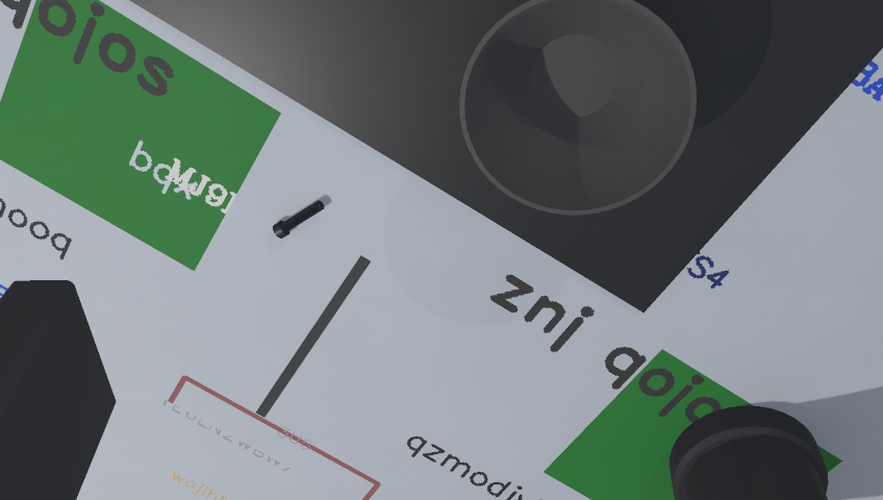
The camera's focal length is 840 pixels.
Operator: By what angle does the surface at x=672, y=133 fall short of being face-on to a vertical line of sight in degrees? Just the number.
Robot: 69
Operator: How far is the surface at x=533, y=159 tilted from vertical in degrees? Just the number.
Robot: 31
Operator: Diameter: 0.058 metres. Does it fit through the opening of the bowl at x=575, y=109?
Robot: yes
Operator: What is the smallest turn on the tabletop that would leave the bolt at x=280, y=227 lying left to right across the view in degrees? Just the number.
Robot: 35
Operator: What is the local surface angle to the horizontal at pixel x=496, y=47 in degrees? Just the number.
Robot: 64
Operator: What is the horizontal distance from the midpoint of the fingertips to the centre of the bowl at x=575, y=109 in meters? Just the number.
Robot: 0.066
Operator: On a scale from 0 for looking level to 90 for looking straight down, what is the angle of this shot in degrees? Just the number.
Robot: 61
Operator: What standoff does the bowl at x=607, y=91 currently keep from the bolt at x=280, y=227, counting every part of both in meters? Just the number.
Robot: 0.113
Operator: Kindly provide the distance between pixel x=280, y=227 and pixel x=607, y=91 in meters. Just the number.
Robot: 0.196
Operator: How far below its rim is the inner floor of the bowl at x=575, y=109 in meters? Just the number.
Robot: 0.050
